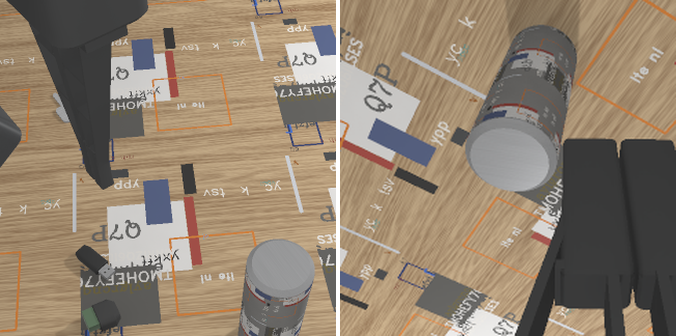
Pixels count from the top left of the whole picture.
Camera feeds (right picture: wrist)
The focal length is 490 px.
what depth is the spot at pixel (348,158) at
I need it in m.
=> Approx. 0.494 m.
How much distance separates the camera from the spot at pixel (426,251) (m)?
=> Approx. 0.561 m.
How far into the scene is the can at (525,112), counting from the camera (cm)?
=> Approx. 26.9 cm.
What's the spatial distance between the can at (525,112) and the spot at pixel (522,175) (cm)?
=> Approx. 3.7 cm.
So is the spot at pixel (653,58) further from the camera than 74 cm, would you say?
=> No.
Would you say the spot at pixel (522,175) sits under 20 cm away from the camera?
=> No.
